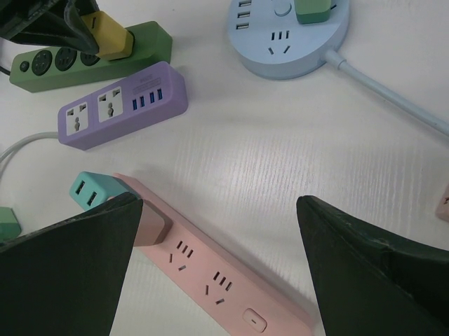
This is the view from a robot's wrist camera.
> Is moving left what the yellow plug must do to come in line with the stationary gripper?
no
> From the camera's perspective, does the round socket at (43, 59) sit right or left of the hand?
left
> would moving the gripper left put more distance between it and the green power strip at (58, 68)?
no
> The round socket is where the purple power strip at (149, 97) has to end up. Which way does it move, left or right?
left
> Is the purple power strip at (149, 97) located up or down from the yellow plug, as seen in the picture?
down
